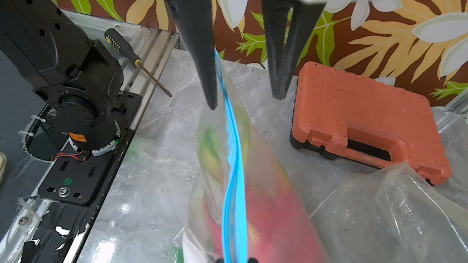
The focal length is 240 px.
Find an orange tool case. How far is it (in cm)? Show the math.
Location: (360, 119)
Edges: (295, 103), (442, 145)
Apparent span = sqrt((442 - 295)**2 + (145 - 103)**2) = 153 px
Physical span ~ 26.9 cm
Depth = focal length * physical span / apparent span = 240 * 26.9 / 153 = 42.2 cm
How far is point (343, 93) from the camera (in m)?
0.466
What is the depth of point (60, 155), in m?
0.352
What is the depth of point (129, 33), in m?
0.545
